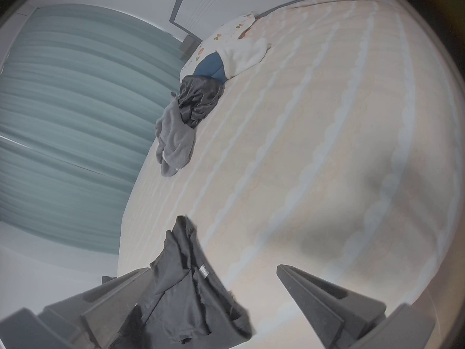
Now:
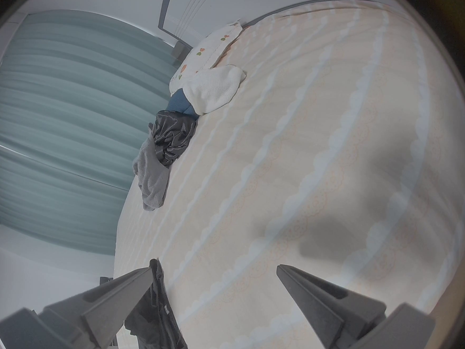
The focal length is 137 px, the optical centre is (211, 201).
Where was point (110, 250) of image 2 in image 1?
[112, 248]
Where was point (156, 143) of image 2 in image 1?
[182, 106]
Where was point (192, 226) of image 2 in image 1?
[241, 153]
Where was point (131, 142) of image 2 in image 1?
[138, 133]
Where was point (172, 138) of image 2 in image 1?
[201, 97]
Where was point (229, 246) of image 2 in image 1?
[301, 145]
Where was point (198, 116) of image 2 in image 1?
[225, 80]
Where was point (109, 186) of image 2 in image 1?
[114, 179]
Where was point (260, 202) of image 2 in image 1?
[321, 104]
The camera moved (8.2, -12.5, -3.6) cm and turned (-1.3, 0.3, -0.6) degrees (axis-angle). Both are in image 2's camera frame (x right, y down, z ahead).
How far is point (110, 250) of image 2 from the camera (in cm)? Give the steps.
Same point in image 1: (112, 248)
Lens distortion: too large to triangulate
Depth by eye ≈ 215.8 cm
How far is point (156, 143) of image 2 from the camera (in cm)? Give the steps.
Same point in image 1: (182, 106)
Lens distortion: too large to triangulate
Depth by eye ≈ 39.6 cm
